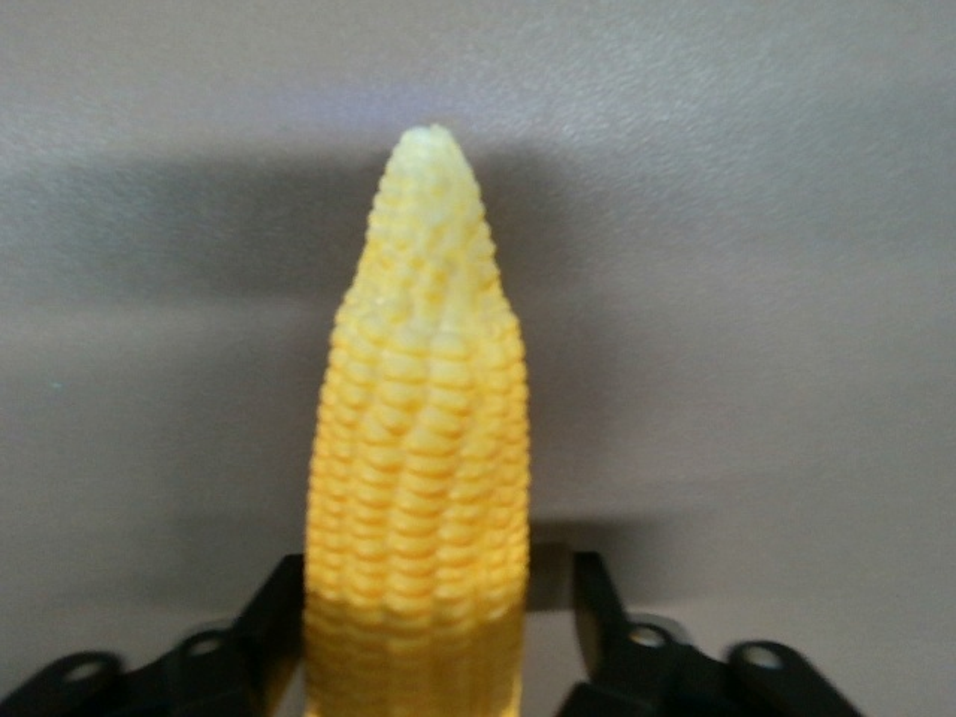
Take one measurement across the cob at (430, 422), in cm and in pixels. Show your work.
True size: about 4.1 cm
Endpoints: (318, 419), (528, 426)
Size in pixels = sqrt((528 - 318)^2 + (426 - 419)^2) = 210 px
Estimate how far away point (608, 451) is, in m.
0.141
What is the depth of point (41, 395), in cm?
13.7
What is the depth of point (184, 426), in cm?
14.0
